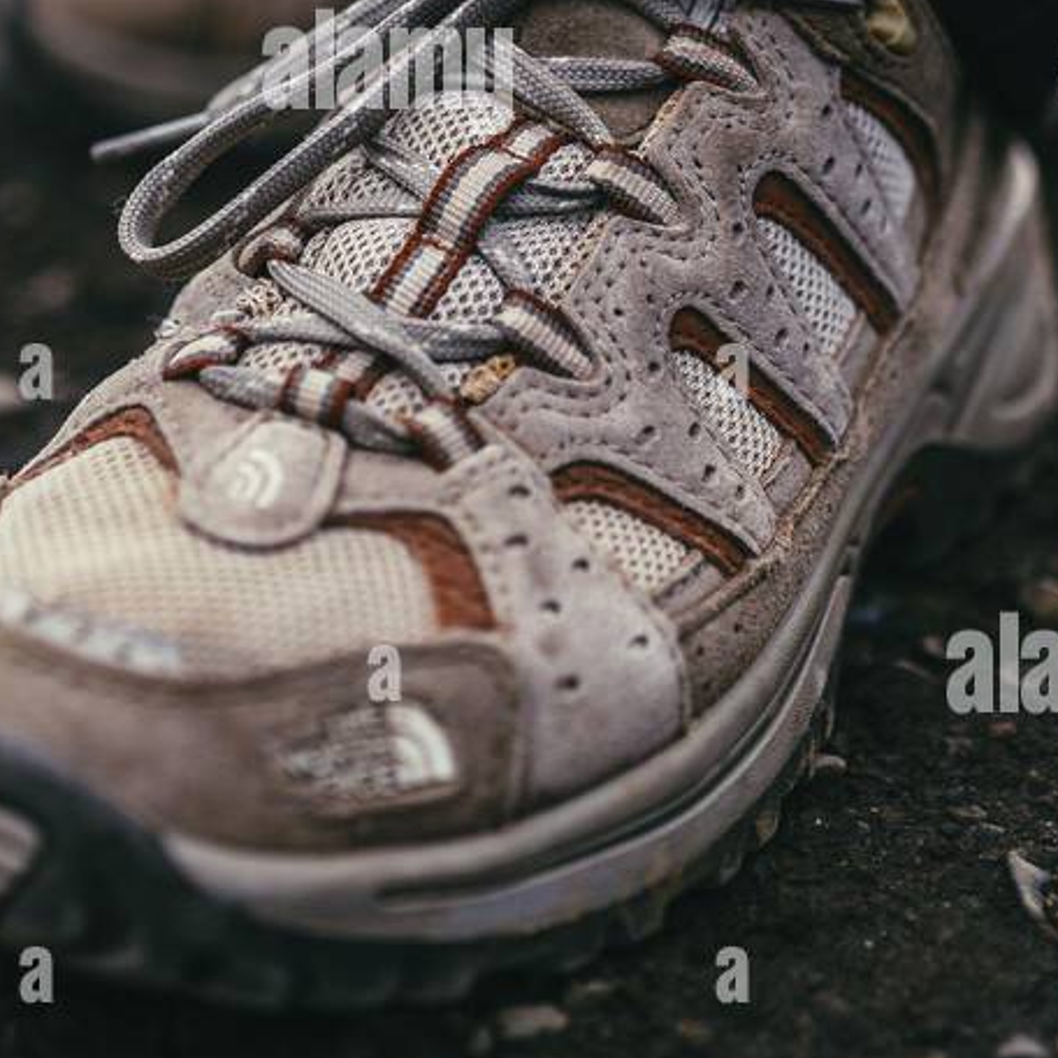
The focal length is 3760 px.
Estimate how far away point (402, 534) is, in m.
0.554
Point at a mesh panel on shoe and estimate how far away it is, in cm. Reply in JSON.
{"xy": [191, 576], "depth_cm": 54.1}
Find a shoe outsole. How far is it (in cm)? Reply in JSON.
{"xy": [168, 922], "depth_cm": 51.9}
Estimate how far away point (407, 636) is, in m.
0.542
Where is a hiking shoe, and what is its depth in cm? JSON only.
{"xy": [483, 439], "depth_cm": 56.6}
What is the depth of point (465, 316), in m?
0.583
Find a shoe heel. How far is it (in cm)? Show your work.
Position in the image: (987, 393)
Edge pixels: (931, 562), (1033, 158)
Size in the image = √((1033 - 931)² + (562 - 158)²) = 417 px
Physical size ≈ 7.4 cm
Distance = focal length · physical size / size in the image = 3760 · 7.4 / 417 = 66.7 cm
